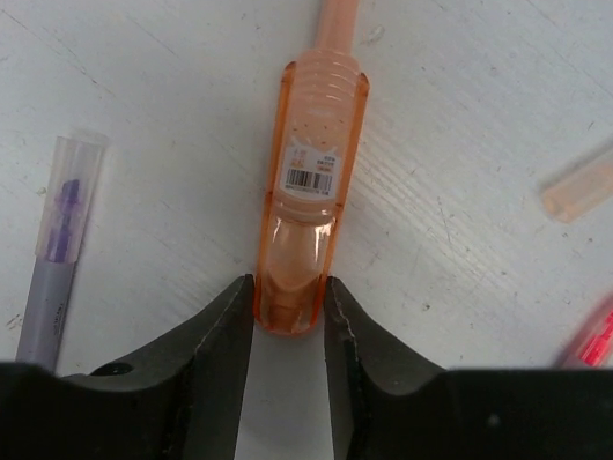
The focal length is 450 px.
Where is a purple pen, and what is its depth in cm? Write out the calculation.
Position in the image: (78, 157)
Edges: (36, 249), (77, 258)
Size in the image = √((77 − 36)² + (258 − 249)²) = 42 px
Actual size ≈ 1.4 cm
Distance from the camera = focal length × actual size / size in the image = 450 × 1.4 / 42 = 15.0 cm
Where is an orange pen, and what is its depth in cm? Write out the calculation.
Position in the image: (324, 93)
Edges: (273, 137), (355, 151)
Size in the image = √((355 − 273)² + (151 − 137)²) = 83 px
Actual size ≈ 2.6 cm
Distance from the camera = focal length × actual size / size in the image = 450 × 2.6 / 83 = 14.1 cm
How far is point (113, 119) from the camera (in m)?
0.144
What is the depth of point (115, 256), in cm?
14.8
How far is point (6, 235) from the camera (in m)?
0.147
